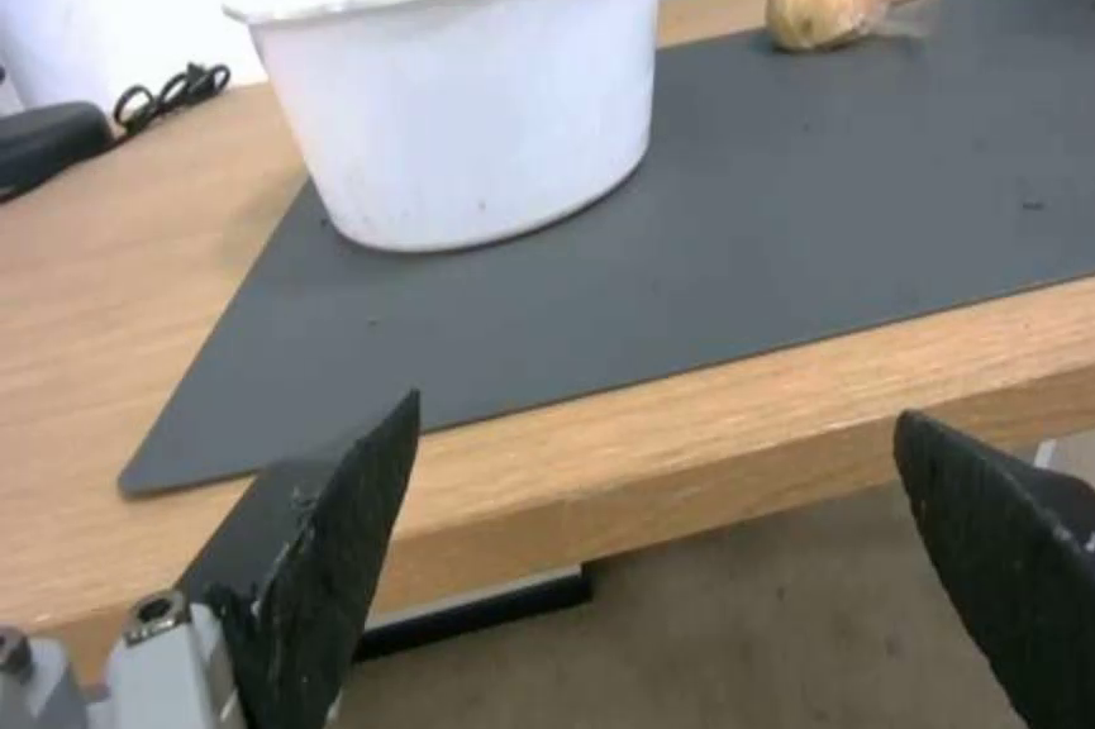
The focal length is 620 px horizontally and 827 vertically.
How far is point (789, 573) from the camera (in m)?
1.189
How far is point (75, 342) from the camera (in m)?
0.295
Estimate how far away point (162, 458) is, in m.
0.216
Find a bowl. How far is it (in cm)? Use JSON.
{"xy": [462, 113], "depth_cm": 25.7}
